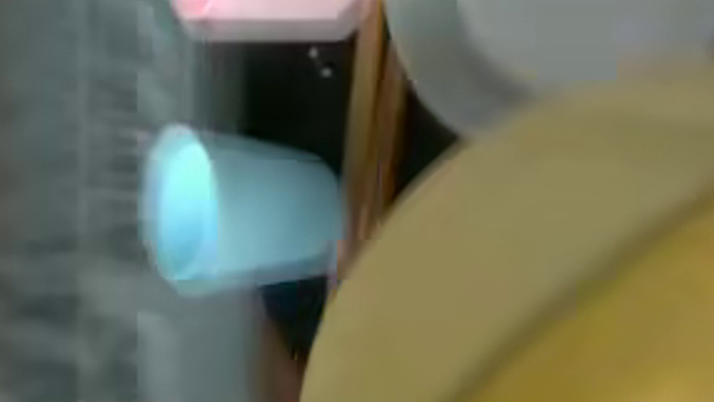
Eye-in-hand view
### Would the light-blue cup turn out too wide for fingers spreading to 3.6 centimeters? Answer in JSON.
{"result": true}

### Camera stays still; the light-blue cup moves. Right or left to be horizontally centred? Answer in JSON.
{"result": "right"}

